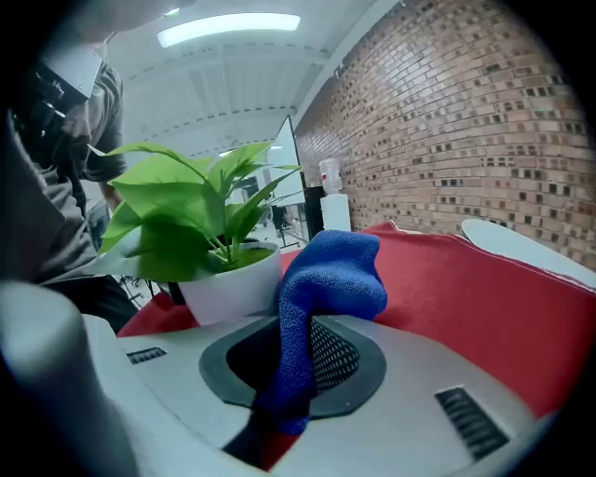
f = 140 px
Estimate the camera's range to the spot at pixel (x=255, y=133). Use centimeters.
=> approx. 358.9 centimeters
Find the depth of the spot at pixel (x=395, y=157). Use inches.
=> approx. 43.0 inches
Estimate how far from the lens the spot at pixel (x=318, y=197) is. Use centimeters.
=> approx. 242.5 centimeters
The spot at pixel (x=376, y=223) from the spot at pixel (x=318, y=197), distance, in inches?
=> approx. 46.1 inches
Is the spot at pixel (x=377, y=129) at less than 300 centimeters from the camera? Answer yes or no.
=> yes
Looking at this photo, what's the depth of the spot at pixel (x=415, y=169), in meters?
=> approx. 0.940 meters
